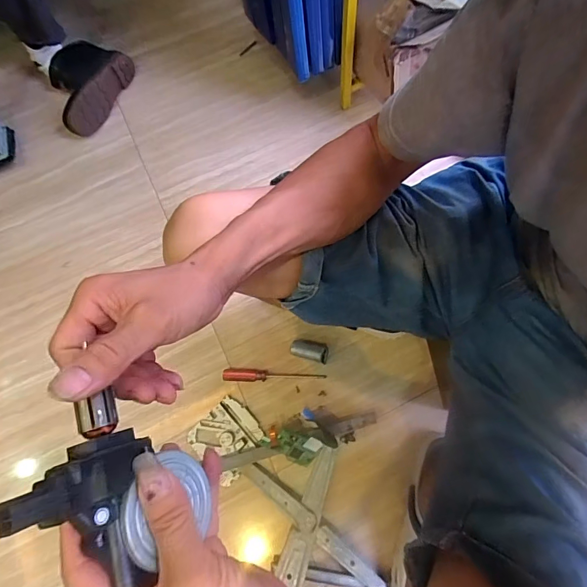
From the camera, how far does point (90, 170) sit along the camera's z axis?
35.59 inches

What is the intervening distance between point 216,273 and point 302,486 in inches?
20.89

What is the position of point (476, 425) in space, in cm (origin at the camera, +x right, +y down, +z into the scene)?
(20.9, 15.0, 44.2)

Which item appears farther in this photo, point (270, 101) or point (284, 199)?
point (270, 101)

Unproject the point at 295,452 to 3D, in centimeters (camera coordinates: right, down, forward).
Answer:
(0.5, 27.9, 69.5)

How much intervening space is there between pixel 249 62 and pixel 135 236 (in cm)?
51.2

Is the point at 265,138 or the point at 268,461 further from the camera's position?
the point at 265,138

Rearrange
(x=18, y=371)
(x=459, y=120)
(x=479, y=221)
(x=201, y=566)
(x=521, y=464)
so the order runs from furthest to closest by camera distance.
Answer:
(x=18, y=371) > (x=479, y=221) > (x=521, y=464) > (x=459, y=120) > (x=201, y=566)

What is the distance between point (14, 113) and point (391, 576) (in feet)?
4.105

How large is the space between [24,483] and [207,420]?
350mm

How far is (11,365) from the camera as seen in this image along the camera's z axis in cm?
80.9

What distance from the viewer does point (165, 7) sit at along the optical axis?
0.983 meters

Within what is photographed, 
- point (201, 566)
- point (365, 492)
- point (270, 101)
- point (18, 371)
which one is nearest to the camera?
point (201, 566)

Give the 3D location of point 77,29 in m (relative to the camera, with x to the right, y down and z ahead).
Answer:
(-0.525, -0.646, 0.939)

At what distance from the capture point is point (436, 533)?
36.7 centimetres

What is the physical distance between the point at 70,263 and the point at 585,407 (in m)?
0.923

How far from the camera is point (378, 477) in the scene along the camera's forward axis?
697 millimetres

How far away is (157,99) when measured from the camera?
3.089 ft

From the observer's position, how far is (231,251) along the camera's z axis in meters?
0.307

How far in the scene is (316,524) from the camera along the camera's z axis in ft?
2.195

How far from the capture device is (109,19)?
0.970 m

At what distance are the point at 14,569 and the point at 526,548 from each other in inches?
32.02

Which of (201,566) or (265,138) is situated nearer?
(201,566)
